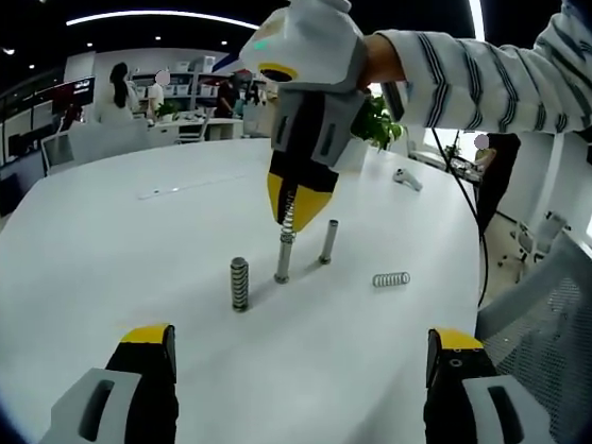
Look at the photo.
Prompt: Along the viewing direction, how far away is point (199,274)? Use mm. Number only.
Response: 238

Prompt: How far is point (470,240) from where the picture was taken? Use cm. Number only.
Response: 41.6

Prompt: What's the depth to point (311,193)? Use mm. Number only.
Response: 182

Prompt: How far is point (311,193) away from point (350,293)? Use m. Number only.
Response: 0.131

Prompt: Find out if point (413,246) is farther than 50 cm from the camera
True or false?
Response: False

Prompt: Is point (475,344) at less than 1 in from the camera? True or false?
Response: False

